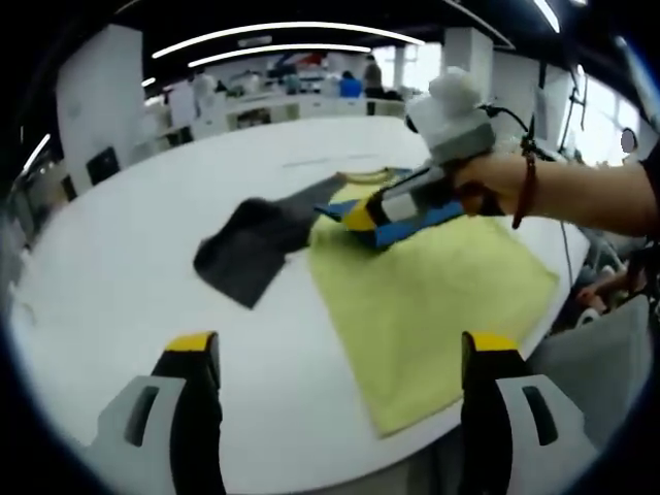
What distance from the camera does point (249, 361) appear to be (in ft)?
0.58

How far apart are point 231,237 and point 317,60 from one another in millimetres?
6476

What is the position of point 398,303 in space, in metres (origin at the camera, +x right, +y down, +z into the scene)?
(0.066, 0.067, 0.229)

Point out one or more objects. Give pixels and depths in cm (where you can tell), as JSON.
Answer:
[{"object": "garment", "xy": [253, 245], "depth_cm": 27.8}, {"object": "yellow-green template", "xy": [433, 299], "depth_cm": 23.1}, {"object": "white bench", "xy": [124, 248]}]

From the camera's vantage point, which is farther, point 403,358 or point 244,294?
point 244,294

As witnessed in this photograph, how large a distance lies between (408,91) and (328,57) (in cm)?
285.1

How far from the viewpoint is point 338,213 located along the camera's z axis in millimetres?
264

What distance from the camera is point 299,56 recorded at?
4.30 m

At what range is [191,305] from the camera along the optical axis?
8.45 inches

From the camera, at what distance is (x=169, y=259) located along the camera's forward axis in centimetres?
26.8

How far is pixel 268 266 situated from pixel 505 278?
33.2 centimetres

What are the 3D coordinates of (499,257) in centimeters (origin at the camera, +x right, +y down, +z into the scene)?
(25.7, 2.4, 28.1)

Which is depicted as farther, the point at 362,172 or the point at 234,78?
the point at 234,78

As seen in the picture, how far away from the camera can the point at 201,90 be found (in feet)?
8.89

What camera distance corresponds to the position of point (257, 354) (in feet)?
0.60

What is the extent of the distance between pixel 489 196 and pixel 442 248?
5.60 inches

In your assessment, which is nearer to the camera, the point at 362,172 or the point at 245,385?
the point at 245,385

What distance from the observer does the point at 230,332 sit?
197 mm
